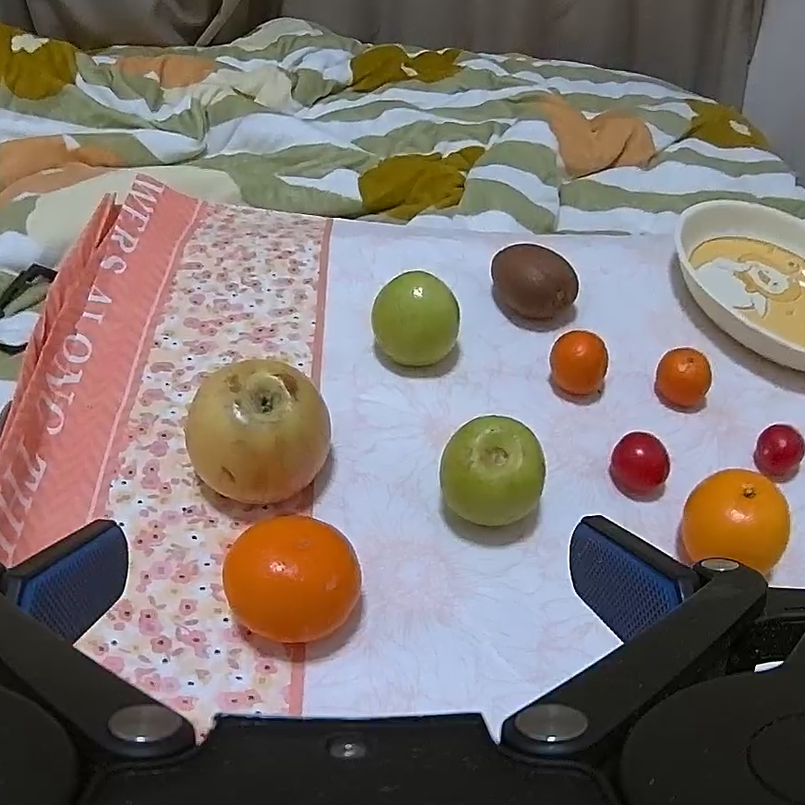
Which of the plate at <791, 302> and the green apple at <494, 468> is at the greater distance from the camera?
The plate, I'd say.

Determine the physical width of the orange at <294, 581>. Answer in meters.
It's about 0.057 m across.

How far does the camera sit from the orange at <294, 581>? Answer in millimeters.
About 270 mm.

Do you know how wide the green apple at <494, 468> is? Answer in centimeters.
I'd put it at 5.0 cm.

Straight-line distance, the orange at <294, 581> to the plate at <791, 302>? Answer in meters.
Somewhere around 0.442 m.

